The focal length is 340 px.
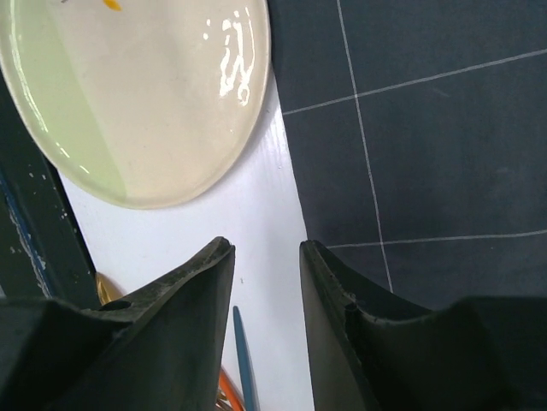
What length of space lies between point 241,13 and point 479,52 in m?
0.13

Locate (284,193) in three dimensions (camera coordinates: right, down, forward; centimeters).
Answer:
(0.8, -0.6, 21.9)

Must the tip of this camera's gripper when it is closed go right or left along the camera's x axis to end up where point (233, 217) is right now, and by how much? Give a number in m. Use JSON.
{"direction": "left", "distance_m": 0.024}

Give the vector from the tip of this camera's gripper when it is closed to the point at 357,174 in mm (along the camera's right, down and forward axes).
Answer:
(54, -36, 50)

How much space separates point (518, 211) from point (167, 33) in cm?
22.6

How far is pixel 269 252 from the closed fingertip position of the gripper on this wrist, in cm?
8.9

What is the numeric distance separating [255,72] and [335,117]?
0.05 m

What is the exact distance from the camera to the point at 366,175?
7.79 inches

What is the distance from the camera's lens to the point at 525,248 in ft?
0.59

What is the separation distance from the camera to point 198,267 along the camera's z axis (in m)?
0.10

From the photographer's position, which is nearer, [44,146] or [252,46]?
[252,46]

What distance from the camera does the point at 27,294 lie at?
1.117 ft

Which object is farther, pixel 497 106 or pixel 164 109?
pixel 164 109

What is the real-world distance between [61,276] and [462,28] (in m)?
0.37

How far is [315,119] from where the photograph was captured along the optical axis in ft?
0.65

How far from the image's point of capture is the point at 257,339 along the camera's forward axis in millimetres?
264

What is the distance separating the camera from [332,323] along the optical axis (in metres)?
0.08

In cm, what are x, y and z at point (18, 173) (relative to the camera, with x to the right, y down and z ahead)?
(-22.5, -2.6, 29.5)

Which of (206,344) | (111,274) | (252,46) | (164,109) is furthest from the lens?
(111,274)

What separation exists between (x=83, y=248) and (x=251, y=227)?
171 millimetres

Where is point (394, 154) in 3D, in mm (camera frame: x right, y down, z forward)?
(70, -27, 189)

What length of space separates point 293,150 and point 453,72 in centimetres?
9.4

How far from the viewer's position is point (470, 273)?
19.4cm

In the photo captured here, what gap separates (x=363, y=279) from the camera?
0.09m

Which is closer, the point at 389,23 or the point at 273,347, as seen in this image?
the point at 389,23

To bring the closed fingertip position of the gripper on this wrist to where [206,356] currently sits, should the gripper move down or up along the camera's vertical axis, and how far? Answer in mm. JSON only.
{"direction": "down", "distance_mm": 23}

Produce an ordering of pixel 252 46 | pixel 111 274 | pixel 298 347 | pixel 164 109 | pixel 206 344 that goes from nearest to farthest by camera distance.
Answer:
pixel 206 344, pixel 252 46, pixel 164 109, pixel 298 347, pixel 111 274
